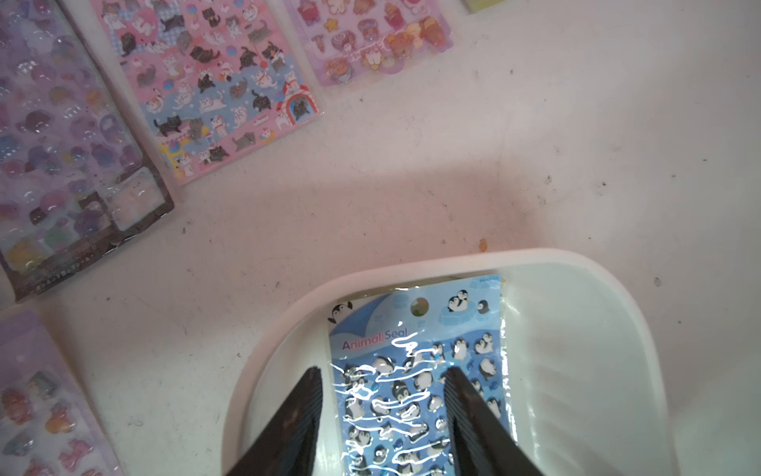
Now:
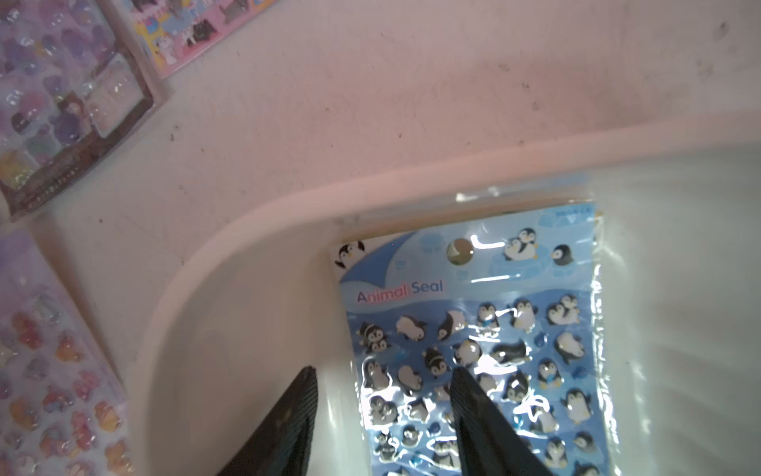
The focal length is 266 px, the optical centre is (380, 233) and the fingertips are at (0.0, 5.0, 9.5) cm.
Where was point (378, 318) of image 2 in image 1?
[358, 360]
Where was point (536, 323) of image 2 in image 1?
[468, 354]
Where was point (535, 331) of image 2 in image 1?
[467, 360]
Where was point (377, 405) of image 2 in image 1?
[354, 432]
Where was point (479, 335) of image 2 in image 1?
[431, 367]
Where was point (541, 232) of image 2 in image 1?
[471, 292]
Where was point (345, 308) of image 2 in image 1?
[332, 355]
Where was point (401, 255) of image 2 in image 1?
[378, 311]
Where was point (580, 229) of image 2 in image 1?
[493, 290]
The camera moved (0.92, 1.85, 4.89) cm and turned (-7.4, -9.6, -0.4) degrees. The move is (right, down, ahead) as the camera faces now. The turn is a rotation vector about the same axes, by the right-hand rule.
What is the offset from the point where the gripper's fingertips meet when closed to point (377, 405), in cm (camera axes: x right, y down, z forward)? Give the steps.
Match in image 1: (354, 432)
Lens distortion: small, but non-square pixels can throw off triangulation
Depth ≈ 11.2 cm
Right of the camera ≈ -0.1 cm
Down from the camera ≈ 6.7 cm
From the fingertips = (right, down, depth) - fingertips = (-0.1, 6.7, 11.2) - (0.0, 5.0, 9.5) = (-0.1, 1.7, 1.7) cm
Would closing now pinch that exact spot? no
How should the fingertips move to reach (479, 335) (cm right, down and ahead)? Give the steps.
Match in image 1: (431, 367)
Lens distortion: small
Corrected for the turn = (431, 367) rotated by (7.4, 9.6, 0.4) degrees = (474, 332)
Shift in x = 474 - 479 = -5 px, too small to triangulate
Depth ≈ 10.6 cm
Right of the camera ≈ 3.9 cm
Down from the camera ≈ 3.8 cm
From the fingertips = (right, down, depth) - fingertips = (3.9, 3.8, 10.6) - (0.0, 5.0, 9.5) = (3.9, -1.2, 1.1) cm
Would closing now pinch that exact spot? no
